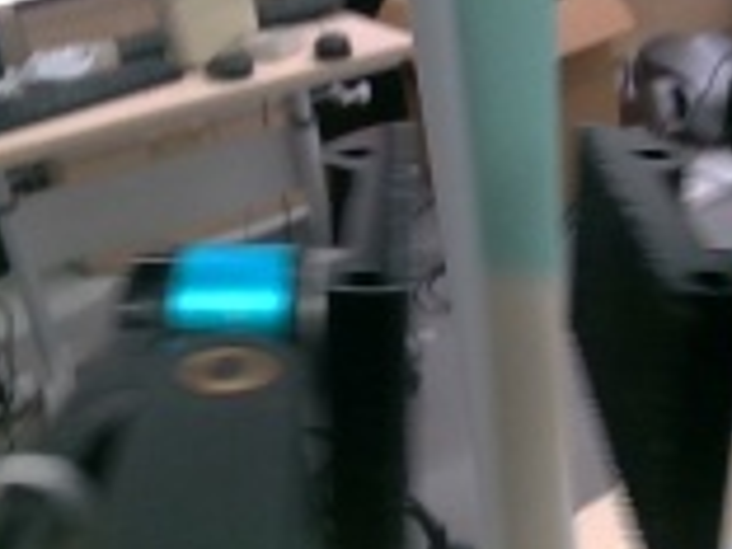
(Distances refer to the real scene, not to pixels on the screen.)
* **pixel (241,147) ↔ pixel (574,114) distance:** 2.6 feet
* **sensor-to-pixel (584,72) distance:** 7.4 feet
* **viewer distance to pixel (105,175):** 6.2 feet
